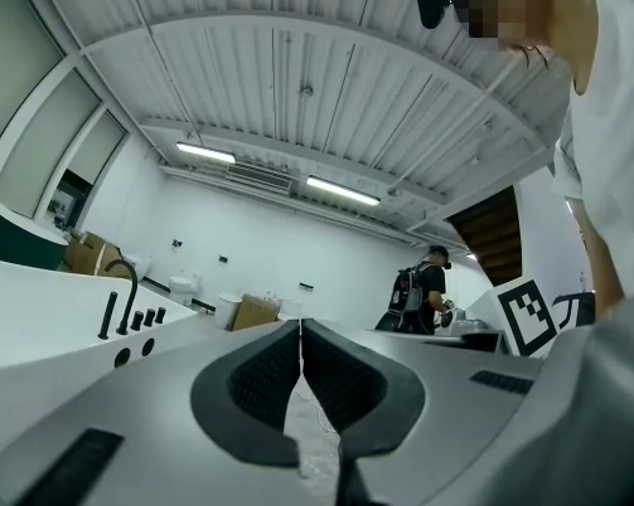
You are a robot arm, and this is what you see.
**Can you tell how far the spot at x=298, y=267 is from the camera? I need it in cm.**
385.4

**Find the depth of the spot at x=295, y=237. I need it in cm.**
392.2

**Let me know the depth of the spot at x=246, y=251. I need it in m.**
3.720

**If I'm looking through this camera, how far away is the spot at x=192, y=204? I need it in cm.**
361.1

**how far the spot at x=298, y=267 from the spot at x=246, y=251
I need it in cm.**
110.9

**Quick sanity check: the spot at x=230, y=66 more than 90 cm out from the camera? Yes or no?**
yes

